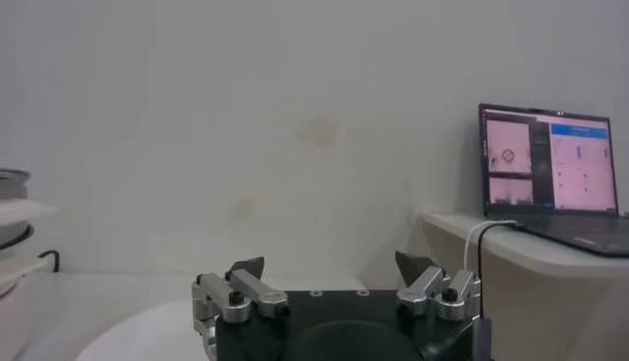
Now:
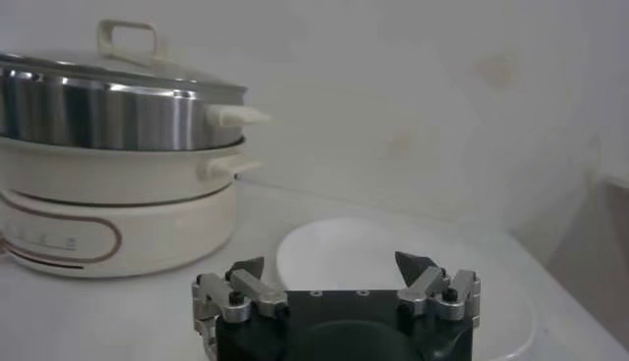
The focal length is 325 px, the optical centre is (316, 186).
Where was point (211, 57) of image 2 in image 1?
[14, 133]
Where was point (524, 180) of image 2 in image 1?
[359, 226]
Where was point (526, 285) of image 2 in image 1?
hidden
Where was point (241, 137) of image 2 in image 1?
[25, 231]
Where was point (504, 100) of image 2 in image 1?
[330, 158]
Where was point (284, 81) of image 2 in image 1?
[110, 156]
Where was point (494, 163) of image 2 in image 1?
[332, 214]
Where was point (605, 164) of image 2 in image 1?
[417, 203]
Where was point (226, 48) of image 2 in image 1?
[34, 123]
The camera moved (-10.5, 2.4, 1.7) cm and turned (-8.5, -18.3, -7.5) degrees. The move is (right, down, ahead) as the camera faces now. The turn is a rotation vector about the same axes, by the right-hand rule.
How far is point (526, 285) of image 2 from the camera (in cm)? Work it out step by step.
Same point in image 1: hidden, so can't triangulate
Depth ≈ 46.2 cm
